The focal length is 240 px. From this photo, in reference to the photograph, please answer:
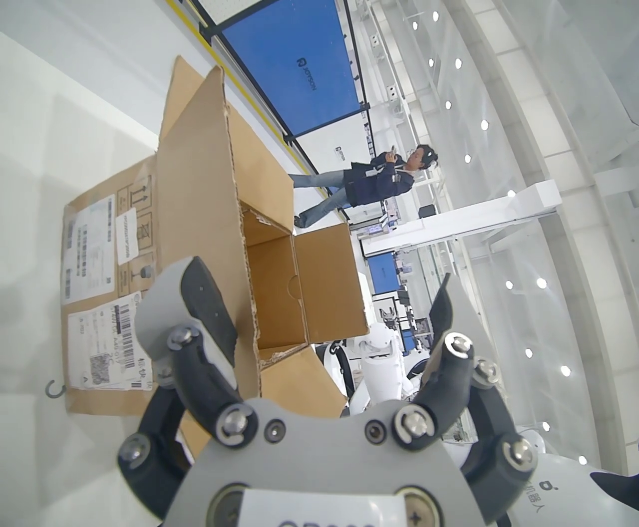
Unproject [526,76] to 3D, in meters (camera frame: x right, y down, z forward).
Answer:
(3.626, -3.379, 3.872)

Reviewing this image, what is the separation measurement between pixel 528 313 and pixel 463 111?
4781mm

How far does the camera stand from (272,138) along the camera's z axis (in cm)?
268.1

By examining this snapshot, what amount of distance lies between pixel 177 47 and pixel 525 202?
5.25 meters

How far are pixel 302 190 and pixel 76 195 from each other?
10.568 ft

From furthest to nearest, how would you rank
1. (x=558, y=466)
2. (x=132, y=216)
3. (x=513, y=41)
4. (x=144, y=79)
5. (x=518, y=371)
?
(x=518, y=371) > (x=513, y=41) > (x=144, y=79) > (x=558, y=466) > (x=132, y=216)

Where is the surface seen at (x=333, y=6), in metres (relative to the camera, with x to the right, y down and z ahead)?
(0.064, -2.003, 1.723)

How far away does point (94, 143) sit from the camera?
31.1cm

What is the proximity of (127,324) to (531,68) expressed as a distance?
21.101 feet

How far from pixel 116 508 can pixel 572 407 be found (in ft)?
23.47

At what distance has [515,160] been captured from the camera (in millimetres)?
4374

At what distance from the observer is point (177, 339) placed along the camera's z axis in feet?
0.24

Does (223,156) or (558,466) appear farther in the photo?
(558,466)

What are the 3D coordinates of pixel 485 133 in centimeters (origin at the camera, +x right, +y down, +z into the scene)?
(341.9, -276.3, 487.0)

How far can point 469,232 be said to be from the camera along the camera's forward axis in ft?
15.29

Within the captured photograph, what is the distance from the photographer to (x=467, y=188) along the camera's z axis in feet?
18.99

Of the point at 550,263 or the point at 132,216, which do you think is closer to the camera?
the point at 132,216

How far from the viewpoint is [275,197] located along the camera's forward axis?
1.472 feet

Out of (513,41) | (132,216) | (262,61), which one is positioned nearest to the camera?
(132,216)

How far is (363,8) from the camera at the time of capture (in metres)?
5.12

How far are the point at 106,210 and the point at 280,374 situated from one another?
29.0 cm

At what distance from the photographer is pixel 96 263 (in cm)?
24.0

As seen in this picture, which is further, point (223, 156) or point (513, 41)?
point (513, 41)
